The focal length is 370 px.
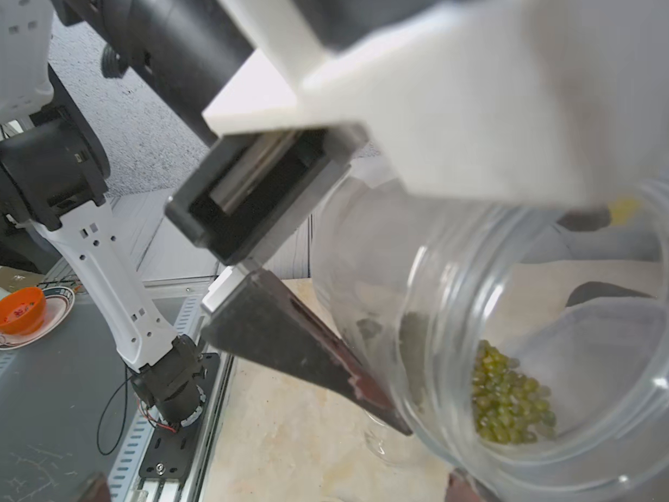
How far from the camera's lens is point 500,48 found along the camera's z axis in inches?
1.45

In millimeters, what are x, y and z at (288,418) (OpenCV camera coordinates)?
(-68, 224, 507)

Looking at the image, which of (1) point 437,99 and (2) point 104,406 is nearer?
(1) point 437,99

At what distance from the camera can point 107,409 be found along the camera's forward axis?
0.518m

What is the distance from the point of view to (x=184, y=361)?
454 millimetres

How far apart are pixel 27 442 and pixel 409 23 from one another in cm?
71.3

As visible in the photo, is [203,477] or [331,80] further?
[203,477]

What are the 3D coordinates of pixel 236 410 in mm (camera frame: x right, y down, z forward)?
(-148, 223, 521)

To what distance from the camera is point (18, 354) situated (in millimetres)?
623

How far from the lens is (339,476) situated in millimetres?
446

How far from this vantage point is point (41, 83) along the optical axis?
0.843 ft

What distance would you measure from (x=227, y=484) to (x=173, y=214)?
45.9 centimetres

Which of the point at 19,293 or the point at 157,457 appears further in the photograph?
the point at 19,293

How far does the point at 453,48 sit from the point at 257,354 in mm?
85

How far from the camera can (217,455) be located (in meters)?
0.470

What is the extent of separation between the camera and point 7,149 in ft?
0.882

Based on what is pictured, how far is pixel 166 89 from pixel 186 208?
45mm
